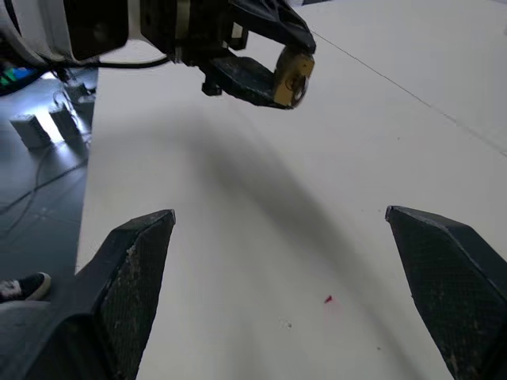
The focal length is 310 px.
What's the camera's distance to the padlock at pixel <292, 75> (mm)? No need to be exact. Leave out the unit.
139
Let me know the length of the padlock at pixel <292, 75>. I need it in mm. No need to be exact. Leave out the unit.
25
Find the true width of the padlock at pixel <292, 75>. I need it in mm. No need to be exact. Leave out the unit.
16
